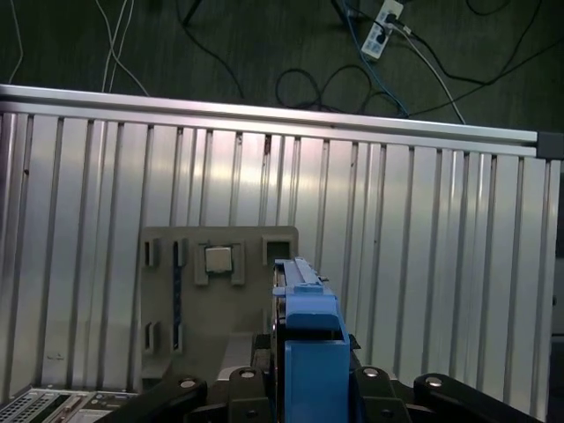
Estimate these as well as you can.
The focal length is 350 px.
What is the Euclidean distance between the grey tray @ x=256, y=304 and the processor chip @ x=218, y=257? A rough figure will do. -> about 3 in
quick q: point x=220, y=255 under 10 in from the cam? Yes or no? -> no
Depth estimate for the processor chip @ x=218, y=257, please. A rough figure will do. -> about 18 in
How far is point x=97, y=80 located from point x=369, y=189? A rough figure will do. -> about 49 in
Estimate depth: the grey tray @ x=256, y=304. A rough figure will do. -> about 18 in
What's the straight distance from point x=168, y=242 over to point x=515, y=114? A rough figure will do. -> about 59 in
